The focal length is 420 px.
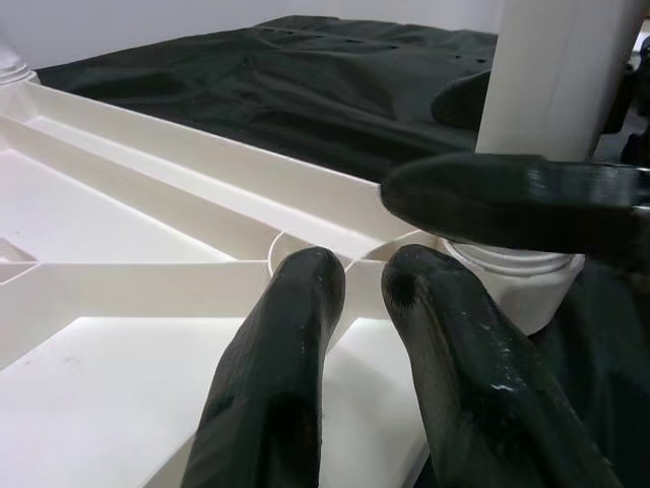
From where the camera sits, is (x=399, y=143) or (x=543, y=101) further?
(x=399, y=143)

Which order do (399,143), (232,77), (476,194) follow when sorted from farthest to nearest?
1. (232,77)
2. (399,143)
3. (476,194)

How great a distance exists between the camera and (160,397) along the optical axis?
152mm

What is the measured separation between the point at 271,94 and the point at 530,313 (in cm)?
30.4

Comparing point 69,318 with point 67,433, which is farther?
point 69,318

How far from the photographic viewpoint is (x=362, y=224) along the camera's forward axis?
22.7 cm

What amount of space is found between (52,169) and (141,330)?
189mm

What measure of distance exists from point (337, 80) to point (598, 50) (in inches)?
12.26

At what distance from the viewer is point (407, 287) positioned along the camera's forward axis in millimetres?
84

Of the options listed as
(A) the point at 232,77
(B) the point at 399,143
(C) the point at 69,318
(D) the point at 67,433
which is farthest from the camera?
(A) the point at 232,77

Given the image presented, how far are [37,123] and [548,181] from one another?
1.388 ft

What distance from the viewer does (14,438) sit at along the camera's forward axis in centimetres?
14.5

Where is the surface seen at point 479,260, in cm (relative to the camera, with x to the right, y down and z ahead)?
(5.8, 0.7, 15.9)

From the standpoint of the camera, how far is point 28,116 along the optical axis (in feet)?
1.197

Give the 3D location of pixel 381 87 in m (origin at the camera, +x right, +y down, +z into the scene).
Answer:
(0.048, -0.143, 0.382)

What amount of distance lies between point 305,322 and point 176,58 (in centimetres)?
51.3

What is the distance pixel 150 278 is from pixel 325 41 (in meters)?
0.458

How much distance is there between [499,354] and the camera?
60mm

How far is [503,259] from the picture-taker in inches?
5.99

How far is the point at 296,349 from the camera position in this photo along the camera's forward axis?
0.206ft

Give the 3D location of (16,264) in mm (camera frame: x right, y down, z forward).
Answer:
(-133, 10, 174)

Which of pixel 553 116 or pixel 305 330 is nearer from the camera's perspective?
pixel 305 330

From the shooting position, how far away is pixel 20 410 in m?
0.154
